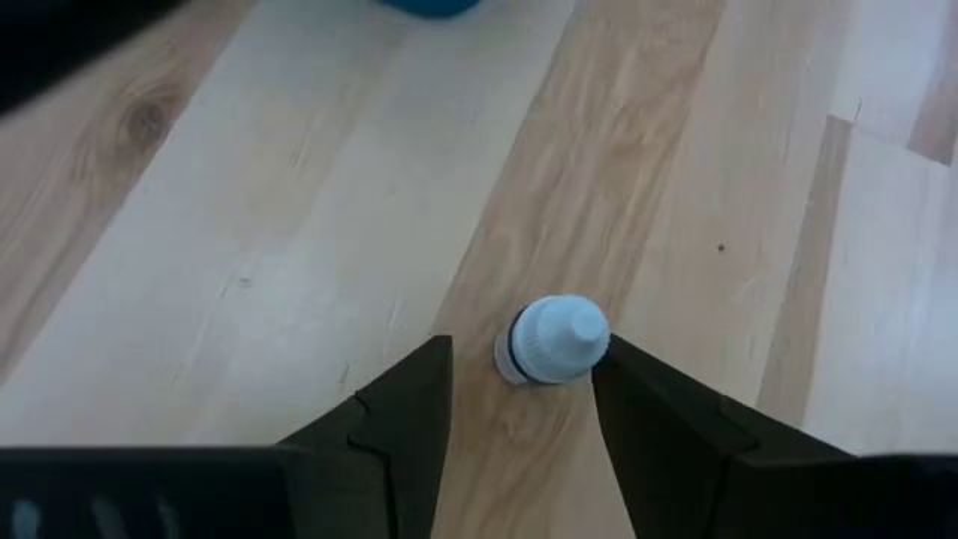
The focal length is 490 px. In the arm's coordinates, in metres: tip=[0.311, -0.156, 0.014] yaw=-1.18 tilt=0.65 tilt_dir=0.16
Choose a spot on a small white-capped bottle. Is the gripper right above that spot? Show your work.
Small white-capped bottle: at (557, 340)
Going straight down, the gripper lands at: (527, 358)
Offset right in the image ≈ 0.003 m
Offset up in the image ≈ 0.002 m
Image right, in the arm's axes = (cos(yaw), sin(yaw)) = (cos(-1.18), sin(-1.18)) = (0.381, -0.925)
Image up, in the arm's axes = (-sin(yaw), cos(yaw)) = (0.925, 0.381)
Move = offset right * image right + offset up * image up = 0.003 * (0.381, -0.925) + 0.002 * (0.925, 0.381) = (0.003, -0.002) m
Goal = tip + move = (0.311, -0.156) + (0.003, -0.002) = (0.314, -0.158) m
Distance to move = sqrt(0.003^2 + (-0.002)^2) = 0.004 m
Lined up (within 0.02 m)? 0.004 < 0.02, so yes
